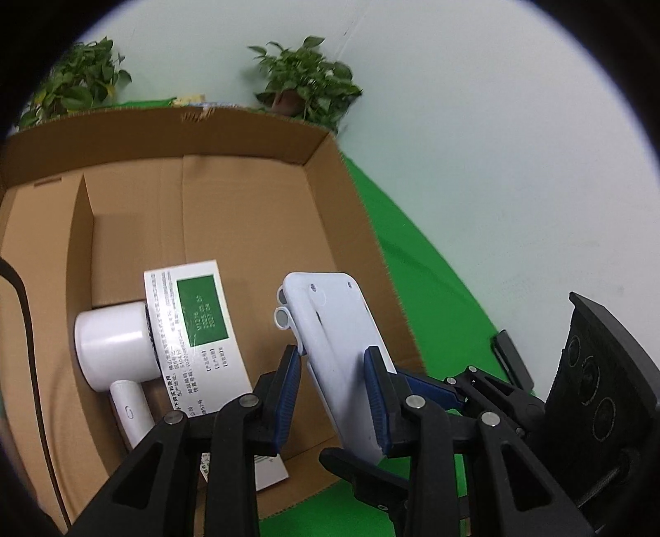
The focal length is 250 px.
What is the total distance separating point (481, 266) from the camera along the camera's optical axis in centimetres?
50.8

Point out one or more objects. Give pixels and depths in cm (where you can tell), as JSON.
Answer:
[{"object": "green label", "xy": [197, 330], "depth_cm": 14.2}, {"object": "cardboard divider", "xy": [78, 264]}, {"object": "open cardboard box", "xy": [248, 198], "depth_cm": 24.4}, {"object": "white hair dryer", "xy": [113, 352]}, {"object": "green cloth", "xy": [429, 269], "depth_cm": 48.8}]

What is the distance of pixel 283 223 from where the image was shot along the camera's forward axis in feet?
0.85

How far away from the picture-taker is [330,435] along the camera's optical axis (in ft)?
0.64

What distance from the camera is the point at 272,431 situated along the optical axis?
2.67 inches

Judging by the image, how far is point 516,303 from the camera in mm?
445

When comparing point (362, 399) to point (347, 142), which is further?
point (347, 142)

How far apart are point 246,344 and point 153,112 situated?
0.23m

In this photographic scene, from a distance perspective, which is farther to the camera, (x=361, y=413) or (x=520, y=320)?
(x=520, y=320)

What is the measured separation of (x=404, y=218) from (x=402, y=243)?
0.473 feet

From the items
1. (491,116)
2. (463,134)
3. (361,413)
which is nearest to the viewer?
(361,413)

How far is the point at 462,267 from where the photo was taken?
1.800 feet

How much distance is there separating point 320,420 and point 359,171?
2.310 ft

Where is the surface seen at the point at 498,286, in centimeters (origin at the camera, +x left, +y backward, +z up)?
(-37.0, -47.7, 0.1)

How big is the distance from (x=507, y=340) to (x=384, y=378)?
0.48m

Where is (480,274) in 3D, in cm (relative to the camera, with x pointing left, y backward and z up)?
(-34.0, -51.3, 2.8)

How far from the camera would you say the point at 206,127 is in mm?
194

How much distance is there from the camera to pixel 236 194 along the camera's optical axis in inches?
9.34
